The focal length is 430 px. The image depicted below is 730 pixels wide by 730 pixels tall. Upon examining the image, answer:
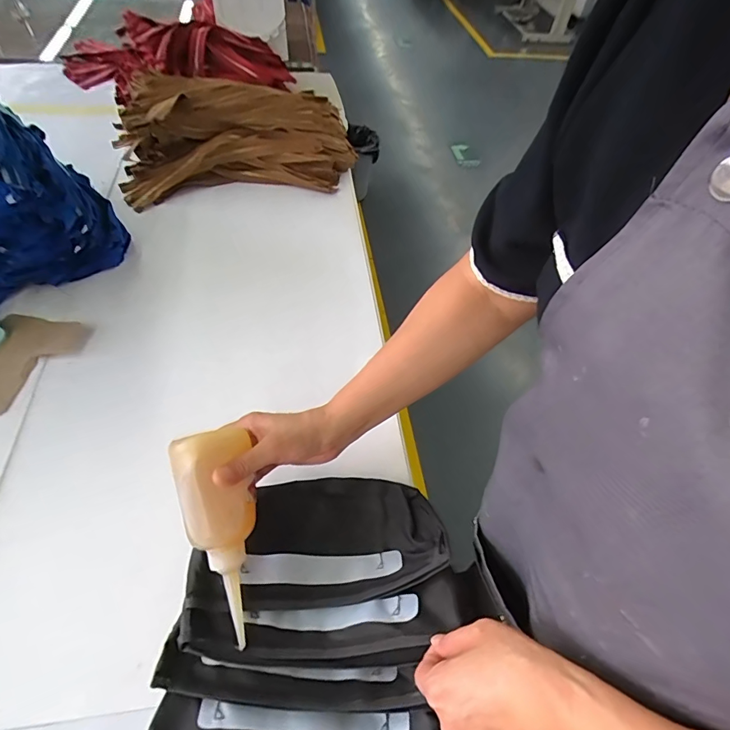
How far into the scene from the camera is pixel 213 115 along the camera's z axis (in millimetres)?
825

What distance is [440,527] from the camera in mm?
421

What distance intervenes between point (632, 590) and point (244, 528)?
28.6 centimetres

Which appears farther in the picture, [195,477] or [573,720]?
[195,477]

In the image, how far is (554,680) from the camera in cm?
24.9

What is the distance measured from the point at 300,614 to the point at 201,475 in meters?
0.16

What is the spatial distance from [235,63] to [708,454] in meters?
1.11

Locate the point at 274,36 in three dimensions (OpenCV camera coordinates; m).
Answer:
(-0.238, -0.863, 1.141)

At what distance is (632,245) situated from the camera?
18.7cm

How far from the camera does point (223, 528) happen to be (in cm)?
36.1

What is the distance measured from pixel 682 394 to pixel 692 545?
0.06m

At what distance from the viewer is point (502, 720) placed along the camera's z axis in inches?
10.10

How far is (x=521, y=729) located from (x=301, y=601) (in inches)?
8.13

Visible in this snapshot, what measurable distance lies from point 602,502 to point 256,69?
110.8cm

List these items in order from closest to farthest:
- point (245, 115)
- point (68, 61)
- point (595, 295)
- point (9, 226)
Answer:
point (595, 295)
point (9, 226)
point (245, 115)
point (68, 61)

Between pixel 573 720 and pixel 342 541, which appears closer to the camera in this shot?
pixel 573 720

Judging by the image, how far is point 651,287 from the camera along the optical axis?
0.583ft

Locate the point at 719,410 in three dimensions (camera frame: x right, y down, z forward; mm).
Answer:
(123, 16, 151)

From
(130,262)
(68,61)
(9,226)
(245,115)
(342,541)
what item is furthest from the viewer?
(68,61)

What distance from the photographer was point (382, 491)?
1.543 ft

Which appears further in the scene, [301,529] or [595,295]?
[301,529]

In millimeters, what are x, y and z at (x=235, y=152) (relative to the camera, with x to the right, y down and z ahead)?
(-246, -403, 826)

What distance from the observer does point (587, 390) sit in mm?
202
